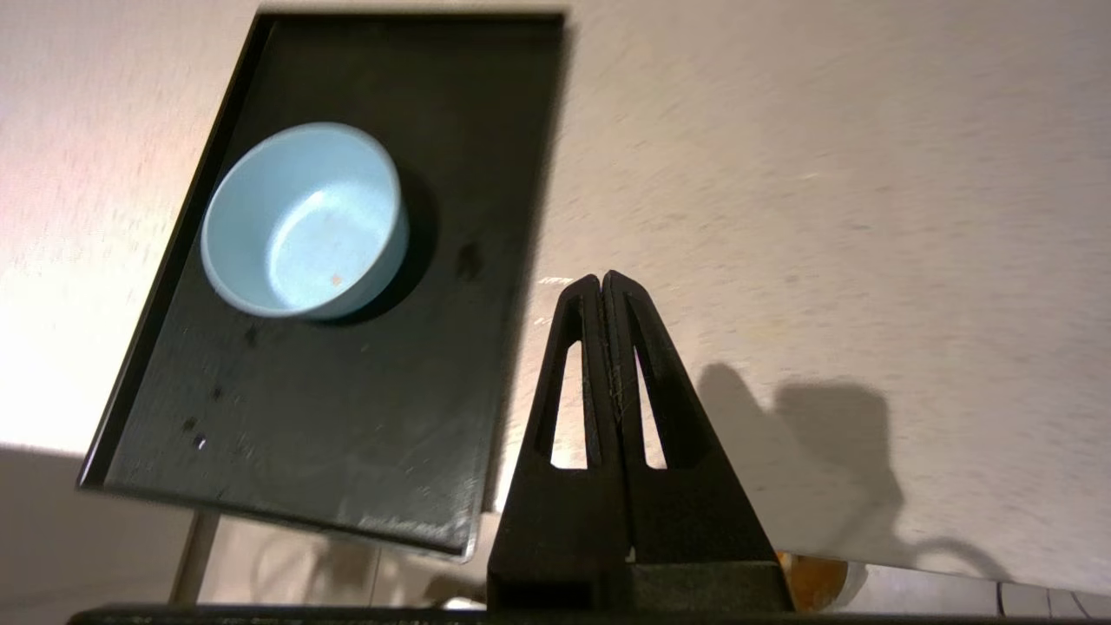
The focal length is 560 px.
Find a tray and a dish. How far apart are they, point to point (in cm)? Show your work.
Tray: pixel (346, 408), depth ≈ 33.2 cm
Dish: pixel (304, 222), depth ≈ 37.8 cm
Difference across the image ≈ 12.8 cm
Depth difference = 37.8 - 33.2 = 4.6 cm
Total distance = sqrt(difference across the image^2 + depth difference^2) = sqrt(12.8^2 + 4.6^2) = 13.6 cm
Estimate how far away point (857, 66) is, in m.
0.37
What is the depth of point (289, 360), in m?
0.35
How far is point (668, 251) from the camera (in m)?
0.35
